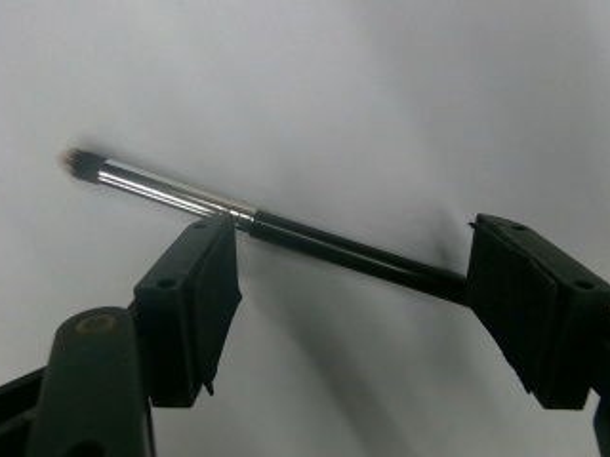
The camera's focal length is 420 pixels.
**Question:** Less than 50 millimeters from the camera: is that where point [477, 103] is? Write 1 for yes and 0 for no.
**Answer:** 0

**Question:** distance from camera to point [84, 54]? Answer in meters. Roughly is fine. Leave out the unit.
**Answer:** 0.11

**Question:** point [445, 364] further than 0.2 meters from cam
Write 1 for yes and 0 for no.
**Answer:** 0

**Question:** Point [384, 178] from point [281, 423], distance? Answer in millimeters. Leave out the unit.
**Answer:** 78

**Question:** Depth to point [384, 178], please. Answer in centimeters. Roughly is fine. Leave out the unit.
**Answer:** 11

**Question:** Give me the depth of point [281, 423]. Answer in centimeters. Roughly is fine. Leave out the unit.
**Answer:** 12

